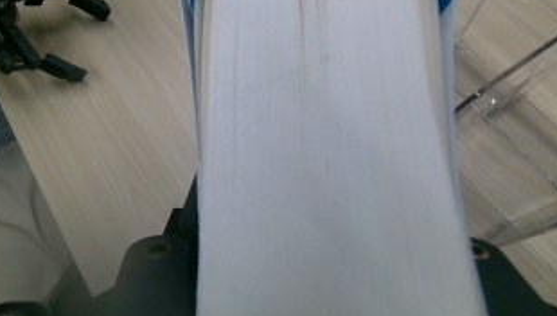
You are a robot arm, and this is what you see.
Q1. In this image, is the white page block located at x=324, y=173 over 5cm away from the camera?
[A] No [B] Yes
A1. B

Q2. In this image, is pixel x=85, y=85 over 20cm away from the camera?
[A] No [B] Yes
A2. B

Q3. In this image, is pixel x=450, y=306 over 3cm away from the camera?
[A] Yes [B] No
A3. A

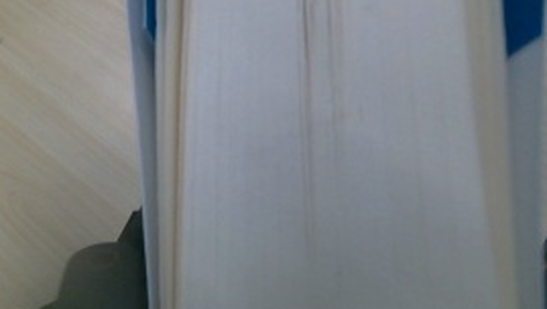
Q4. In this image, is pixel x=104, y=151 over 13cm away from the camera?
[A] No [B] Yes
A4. B

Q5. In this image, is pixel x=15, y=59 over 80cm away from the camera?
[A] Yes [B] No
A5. B

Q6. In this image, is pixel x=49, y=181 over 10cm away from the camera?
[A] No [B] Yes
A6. B

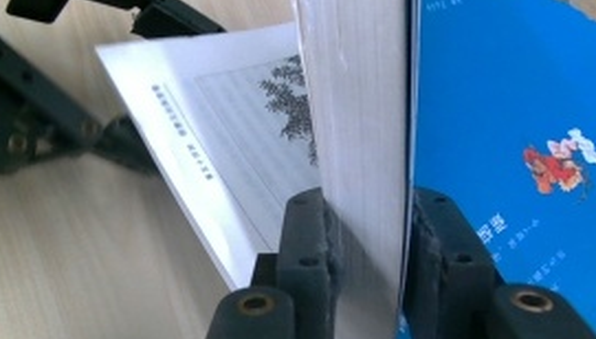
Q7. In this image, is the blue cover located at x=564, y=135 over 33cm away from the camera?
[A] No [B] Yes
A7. A

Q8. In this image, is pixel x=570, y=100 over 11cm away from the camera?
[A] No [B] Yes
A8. B

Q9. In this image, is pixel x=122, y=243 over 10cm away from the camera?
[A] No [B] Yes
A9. B

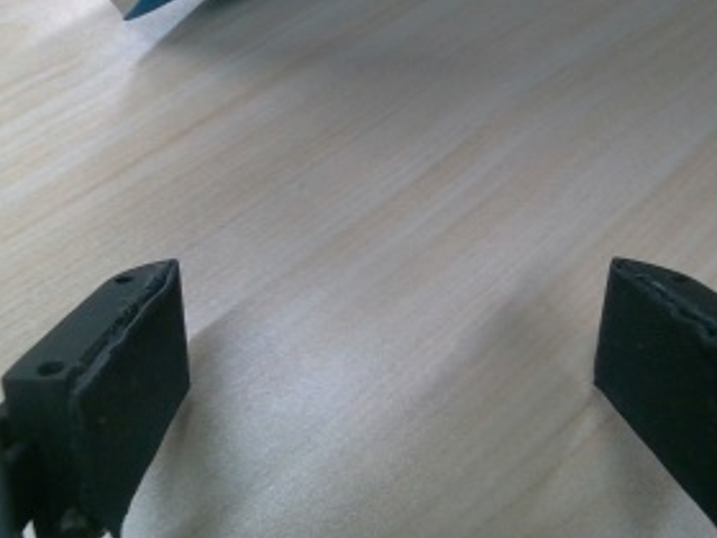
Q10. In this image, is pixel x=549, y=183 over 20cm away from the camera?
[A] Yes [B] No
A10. B

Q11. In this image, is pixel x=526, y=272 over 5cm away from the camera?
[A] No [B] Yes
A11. B

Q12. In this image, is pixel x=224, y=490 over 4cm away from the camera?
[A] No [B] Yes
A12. B

